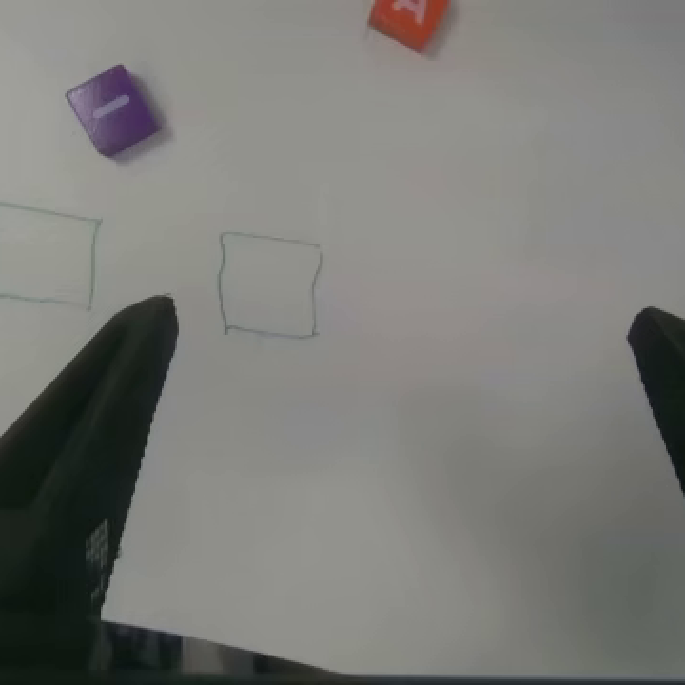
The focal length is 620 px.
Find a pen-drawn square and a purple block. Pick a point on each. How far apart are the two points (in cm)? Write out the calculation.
Pen-drawn square: at (40, 240), depth ~ 29.8 cm
Purple block: at (117, 117), depth ~ 27.9 cm
Offset across the image ~ 6.9 cm
Depth offset = 29.8 - 27.9 = 1.9 cm
Distance = sqrt(offset across the image**2 + depth offset**2) = sqrt(6.9**2 + 1.9**2) = 7.2 cm
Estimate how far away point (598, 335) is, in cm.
33.0
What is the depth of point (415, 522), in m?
0.33
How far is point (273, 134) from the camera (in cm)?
30.2
